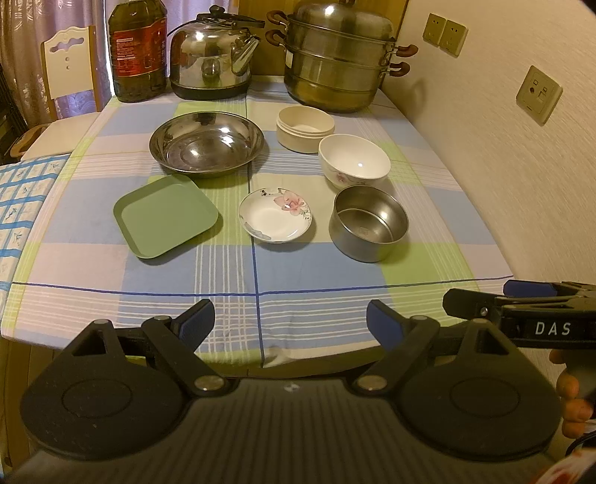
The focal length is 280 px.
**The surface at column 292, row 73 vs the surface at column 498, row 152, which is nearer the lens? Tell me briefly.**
Looks like the surface at column 498, row 152.

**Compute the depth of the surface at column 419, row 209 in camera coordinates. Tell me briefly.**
It's 47.2 cm away.

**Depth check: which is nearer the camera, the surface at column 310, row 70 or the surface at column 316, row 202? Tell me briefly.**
the surface at column 316, row 202

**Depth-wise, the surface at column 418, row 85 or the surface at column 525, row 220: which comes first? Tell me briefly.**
The surface at column 525, row 220 is closer.

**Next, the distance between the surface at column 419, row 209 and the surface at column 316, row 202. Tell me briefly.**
Looks like 19.7 cm.

